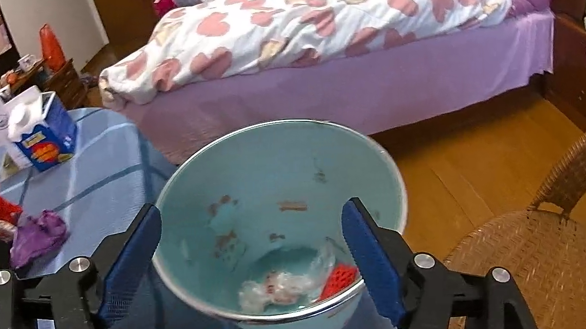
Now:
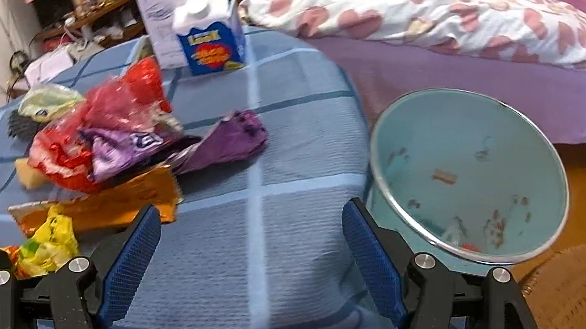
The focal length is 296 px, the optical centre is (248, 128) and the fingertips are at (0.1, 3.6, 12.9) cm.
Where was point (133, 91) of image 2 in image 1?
out of view
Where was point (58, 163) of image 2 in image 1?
out of view
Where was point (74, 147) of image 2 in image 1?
out of view
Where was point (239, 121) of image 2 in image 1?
[34, 223]
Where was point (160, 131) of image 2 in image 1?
[2, 236]
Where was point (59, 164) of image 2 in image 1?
out of view
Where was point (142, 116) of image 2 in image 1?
out of view
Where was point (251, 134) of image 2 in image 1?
[46, 231]
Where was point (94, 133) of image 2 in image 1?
out of view
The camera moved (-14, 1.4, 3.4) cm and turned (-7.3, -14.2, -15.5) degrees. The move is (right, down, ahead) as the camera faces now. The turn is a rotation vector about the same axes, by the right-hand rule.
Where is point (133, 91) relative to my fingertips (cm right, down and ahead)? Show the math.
Same point in image 1: out of view, so can't triangulate
Depth ~ 25.2 cm
Right of the camera ~ -10.4 cm
Down from the camera ~ -3.4 cm
From the fingertips = (right, down, depth) - fingertips = (-10.4, -3.4, 25.2) - (0.1, 3.6, 12.9) = (-10.5, -7.0, 12.3) cm
Between the fingers? no
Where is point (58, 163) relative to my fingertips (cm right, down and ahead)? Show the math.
Same point in image 1: out of view, so can't triangulate
Depth ~ 18.2 cm
Right of the camera ~ -13.8 cm
Down from the camera ~ 2.5 cm
From the fingertips = (right, down, depth) - fingertips = (-13.8, 2.5, 18.2) - (0.1, 3.6, 12.9) = (-13.9, -1.1, 5.3) cm
Between the fingers? no
